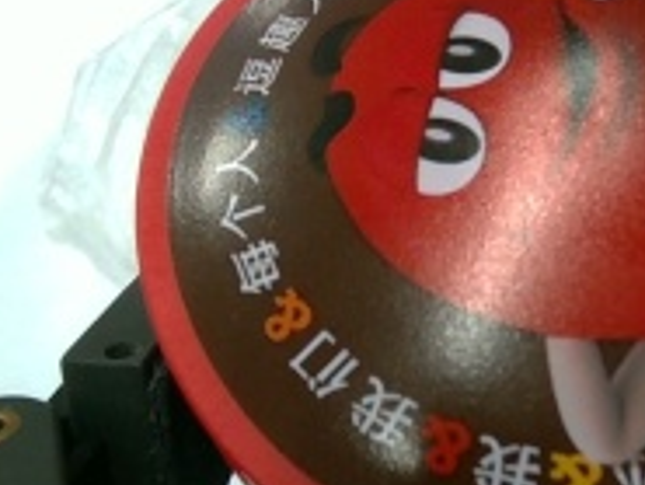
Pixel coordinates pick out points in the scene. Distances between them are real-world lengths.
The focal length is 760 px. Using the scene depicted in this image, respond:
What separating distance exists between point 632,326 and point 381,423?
0.94 inches

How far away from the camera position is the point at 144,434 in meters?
0.080

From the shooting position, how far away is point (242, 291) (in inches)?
2.82

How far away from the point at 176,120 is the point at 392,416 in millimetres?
40

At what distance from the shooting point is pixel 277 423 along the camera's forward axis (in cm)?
6.5

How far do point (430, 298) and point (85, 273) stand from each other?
195mm

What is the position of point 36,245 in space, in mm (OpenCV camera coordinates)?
(-88, 1, 250)

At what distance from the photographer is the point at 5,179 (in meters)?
0.263

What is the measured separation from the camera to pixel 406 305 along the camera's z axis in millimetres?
68

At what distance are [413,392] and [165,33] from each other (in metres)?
0.164

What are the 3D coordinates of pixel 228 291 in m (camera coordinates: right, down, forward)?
(-0.008, 0.005, 0.072)

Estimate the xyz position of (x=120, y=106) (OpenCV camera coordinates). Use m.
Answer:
(-0.050, -0.034, 0.199)

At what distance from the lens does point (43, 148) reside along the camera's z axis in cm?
26.8

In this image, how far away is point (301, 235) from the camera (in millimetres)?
74

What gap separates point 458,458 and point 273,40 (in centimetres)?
5.1

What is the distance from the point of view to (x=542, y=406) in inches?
2.44

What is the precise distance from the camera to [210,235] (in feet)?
0.247
